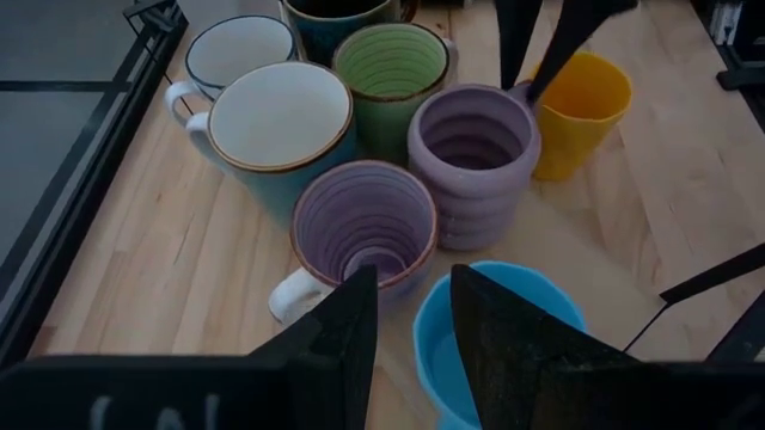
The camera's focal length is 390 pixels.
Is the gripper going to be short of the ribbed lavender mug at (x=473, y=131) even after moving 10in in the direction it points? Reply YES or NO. NO
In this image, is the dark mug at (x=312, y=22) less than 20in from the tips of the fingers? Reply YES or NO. YES
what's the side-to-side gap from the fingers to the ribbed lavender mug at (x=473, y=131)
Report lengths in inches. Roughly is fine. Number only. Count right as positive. +2
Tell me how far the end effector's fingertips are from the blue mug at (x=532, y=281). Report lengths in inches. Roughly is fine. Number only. 5
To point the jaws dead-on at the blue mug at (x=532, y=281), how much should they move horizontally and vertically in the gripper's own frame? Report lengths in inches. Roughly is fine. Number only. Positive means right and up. +3, -2
